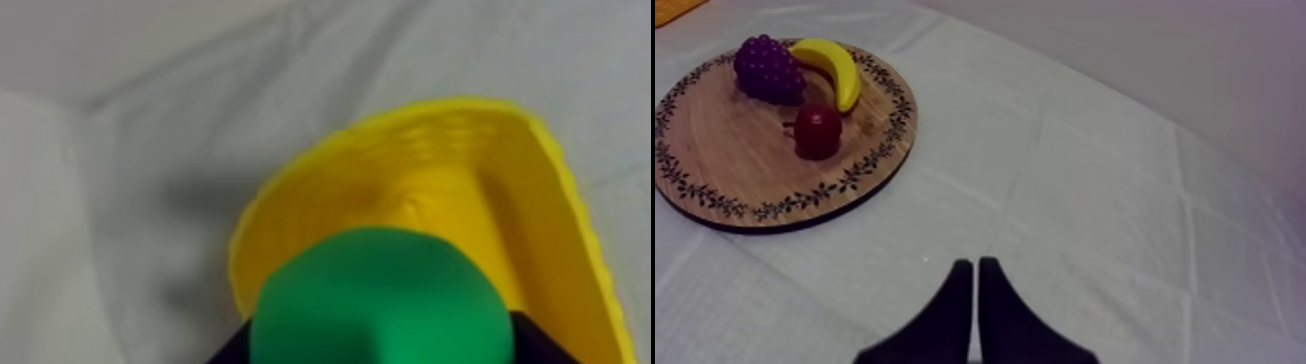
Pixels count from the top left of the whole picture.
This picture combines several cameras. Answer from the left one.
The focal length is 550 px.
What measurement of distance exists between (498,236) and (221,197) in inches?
8.82

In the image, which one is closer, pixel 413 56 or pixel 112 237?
pixel 413 56

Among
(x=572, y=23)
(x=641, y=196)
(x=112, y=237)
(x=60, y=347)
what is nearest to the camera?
(x=641, y=196)

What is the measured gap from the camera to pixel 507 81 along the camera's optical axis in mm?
381

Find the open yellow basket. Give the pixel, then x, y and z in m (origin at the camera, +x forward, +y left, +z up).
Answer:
(562, 219), at (0.269, -0.124, -0.018)

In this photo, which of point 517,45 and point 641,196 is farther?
point 517,45

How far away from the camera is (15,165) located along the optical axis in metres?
0.431

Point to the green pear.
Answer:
(384, 347)

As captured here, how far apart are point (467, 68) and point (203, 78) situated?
227 millimetres

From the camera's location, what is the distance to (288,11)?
1.479 feet

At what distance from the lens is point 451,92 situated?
39.5 cm

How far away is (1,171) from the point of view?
0.414m

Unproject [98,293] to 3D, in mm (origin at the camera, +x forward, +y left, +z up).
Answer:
(479, 216, -102)

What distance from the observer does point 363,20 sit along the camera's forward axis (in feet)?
1.401

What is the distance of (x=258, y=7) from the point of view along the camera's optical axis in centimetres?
44.5

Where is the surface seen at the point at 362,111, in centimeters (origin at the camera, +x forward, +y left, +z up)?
(41.7, -2.7, 5.4)

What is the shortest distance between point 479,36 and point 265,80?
6.93 inches

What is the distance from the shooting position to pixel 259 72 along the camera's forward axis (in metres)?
0.453

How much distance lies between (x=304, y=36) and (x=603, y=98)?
24.0cm
